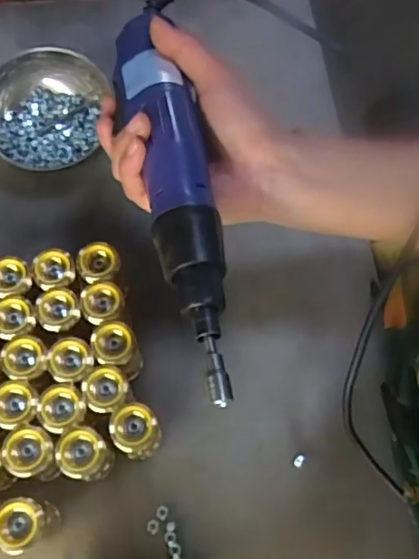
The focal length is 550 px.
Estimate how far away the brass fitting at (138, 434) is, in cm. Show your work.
Opposite edges: (134, 402), (134, 459)
Actual span ≈ 4.0 cm
Span in the image = 459 − 402 = 57 px
Depth = focal length × actual span ÷ span in the image = 550 × 4.0 ÷ 57 = 38.6 cm
